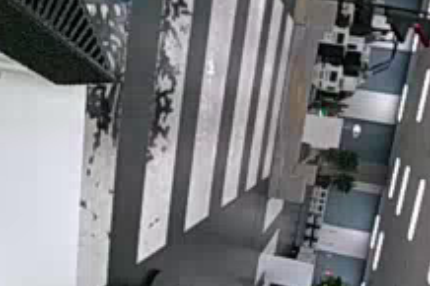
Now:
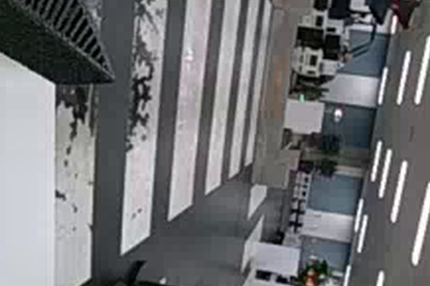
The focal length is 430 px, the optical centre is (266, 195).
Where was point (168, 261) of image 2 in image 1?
[183, 271]
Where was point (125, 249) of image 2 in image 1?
[141, 257]
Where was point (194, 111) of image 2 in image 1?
[213, 124]
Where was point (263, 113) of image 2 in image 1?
[282, 127]
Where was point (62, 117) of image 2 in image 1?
[87, 128]
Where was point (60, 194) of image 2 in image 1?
[82, 202]
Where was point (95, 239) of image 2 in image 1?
[112, 247]
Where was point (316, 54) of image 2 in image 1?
[336, 70]
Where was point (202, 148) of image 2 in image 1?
[220, 161]
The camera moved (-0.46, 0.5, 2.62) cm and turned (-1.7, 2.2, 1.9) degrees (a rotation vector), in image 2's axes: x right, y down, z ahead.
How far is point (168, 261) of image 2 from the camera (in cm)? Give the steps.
Same point in image 1: (183, 271)
Lens distortion: small
Corrected for the turn = (183, 271) rotated by (1.7, -2.2, -1.9) degrees = (169, 261)
Parallax in x = 169 - 168 = 1 px, too small to triangulate
Depth ~ 336.5 cm
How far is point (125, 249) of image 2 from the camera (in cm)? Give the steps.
Same point in image 1: (141, 257)
Lens distortion: small
Corrected for the turn = (141, 257) rotated by (1.7, -2.2, -1.9) degrees = (125, 249)
Parallax in x = 125 - 125 = 0 px, too small to triangulate
Depth ~ 254.4 cm
